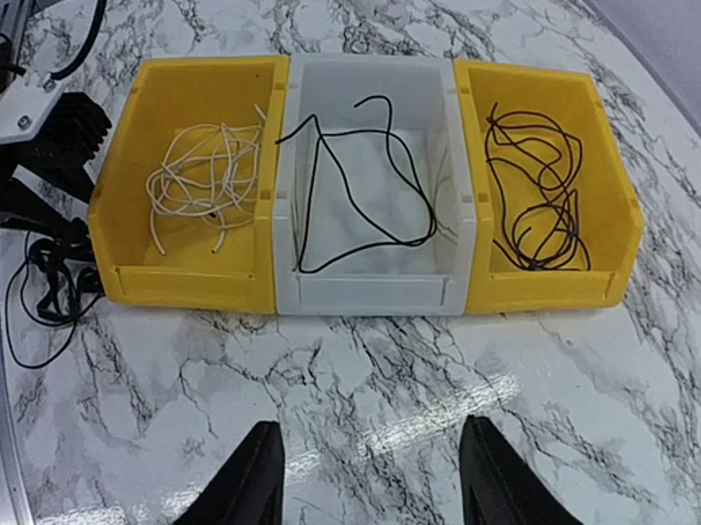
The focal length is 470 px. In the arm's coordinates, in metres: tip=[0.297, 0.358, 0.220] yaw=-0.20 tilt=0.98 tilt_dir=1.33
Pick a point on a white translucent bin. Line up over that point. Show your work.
White translucent bin: at (385, 280)
Spot straight below the gripper: (350, 450)
Error right in the picture ≈ 0.020 m
Error up in the picture ≈ 0.102 m
Picture right, in the arm's axes = (cos(yaw), sin(yaw)) = (cos(-0.20), sin(-0.20)) = (0.980, -0.199)
Picture up, in the arm's axes = (-sin(yaw), cos(yaw)) = (0.199, 0.980)
Move = error right · picture right + error up · picture up = 0.020 · (0.980, -0.199) + 0.102 · (0.199, 0.980) = (0.040, 0.096) m
Goal = tip + move = (0.297, 0.358) + (0.040, 0.096) = (0.337, 0.454) m
Length of the move = √(0.040² + 0.096²) = 0.104 m
Lined up before the move (within 0.02 m)? 0.104 ≥ 0.02, so no
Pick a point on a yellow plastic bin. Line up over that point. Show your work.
Yellow plastic bin: at (564, 95)
Spot straight below the gripper: (350, 450)
Error right in the picture ≈ 0.166 m
Error up in the picture ≈ 0.247 m
Picture right, in the arm's axes = (cos(yaw), sin(yaw)) = (cos(-0.20), sin(-0.20)) = (0.980, -0.199)
Picture up, in the arm's axes = (-sin(yaw), cos(yaw)) = (0.199, 0.980)
Move = error right · picture right + error up · picture up = 0.166 · (0.980, -0.199) + 0.247 · (0.199, 0.980) = (0.212, 0.209) m
Goal = tip + move = (0.297, 0.358) + (0.212, 0.209) = (0.509, 0.567) m
Length of the move = √(0.212² + 0.209²) = 0.298 m
Lined up before the move (within 0.02 m)? 0.298 ≥ 0.02, so no
